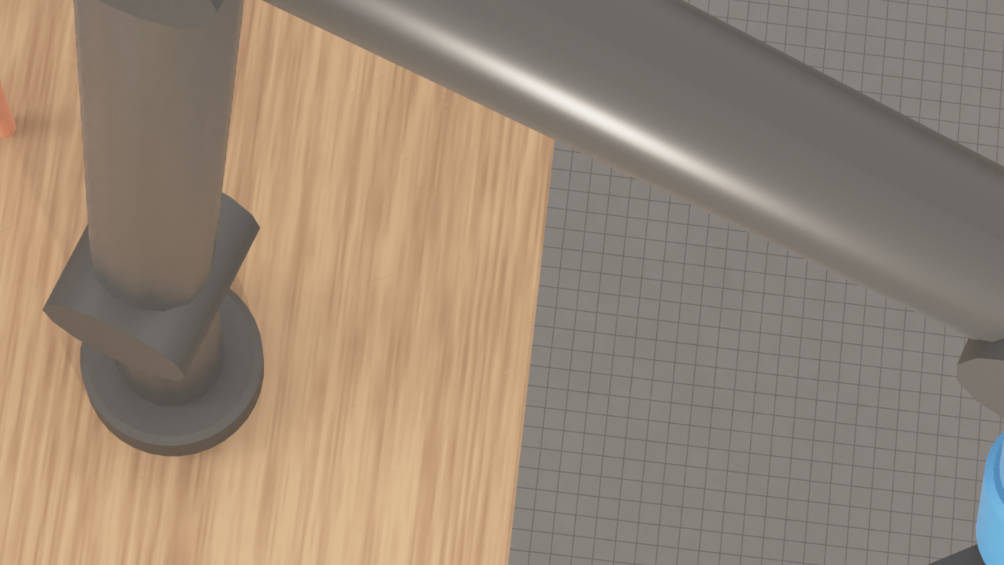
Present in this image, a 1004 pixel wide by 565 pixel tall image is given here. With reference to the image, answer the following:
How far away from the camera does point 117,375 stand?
4.584 ft

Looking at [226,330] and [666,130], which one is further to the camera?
[226,330]

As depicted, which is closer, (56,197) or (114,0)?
(114,0)

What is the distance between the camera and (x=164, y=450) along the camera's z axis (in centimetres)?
140.6

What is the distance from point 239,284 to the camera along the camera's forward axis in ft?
4.76

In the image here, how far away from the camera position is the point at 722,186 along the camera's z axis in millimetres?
830

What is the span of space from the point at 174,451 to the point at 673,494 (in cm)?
82.3

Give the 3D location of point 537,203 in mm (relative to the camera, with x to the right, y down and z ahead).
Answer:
(19, -43, 1472)

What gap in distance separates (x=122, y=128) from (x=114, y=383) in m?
0.47

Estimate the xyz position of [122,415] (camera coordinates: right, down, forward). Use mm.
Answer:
(-193, 68, 1392)

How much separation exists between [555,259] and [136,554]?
2.793ft

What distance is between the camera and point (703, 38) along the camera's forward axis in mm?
817

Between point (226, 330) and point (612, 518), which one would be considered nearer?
point (226, 330)

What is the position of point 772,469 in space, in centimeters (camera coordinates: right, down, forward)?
(21.5, 14.9, 217.8)

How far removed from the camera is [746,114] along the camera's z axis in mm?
819

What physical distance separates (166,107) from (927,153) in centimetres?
25.2

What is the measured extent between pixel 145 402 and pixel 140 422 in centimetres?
1.1

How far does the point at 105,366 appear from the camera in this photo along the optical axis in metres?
1.40

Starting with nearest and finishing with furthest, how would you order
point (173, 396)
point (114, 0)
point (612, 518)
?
1. point (114, 0)
2. point (173, 396)
3. point (612, 518)

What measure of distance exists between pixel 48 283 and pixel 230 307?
10.6 cm

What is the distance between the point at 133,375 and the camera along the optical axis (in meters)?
1.35

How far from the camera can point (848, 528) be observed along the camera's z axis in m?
2.17

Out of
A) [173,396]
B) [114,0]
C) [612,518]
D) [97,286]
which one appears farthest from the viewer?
[612,518]
